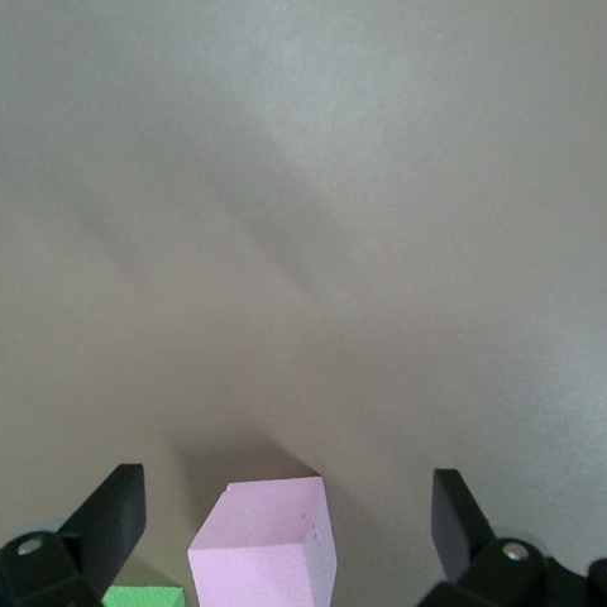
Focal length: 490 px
Seen from the wrist camera, the pink block seen at [263, 550] is offset from the fingertips by 1.7 centimeters left.
For the fingertips to be even with the pink block seen at [263, 550], the arm must advance 6.9 centimeters.
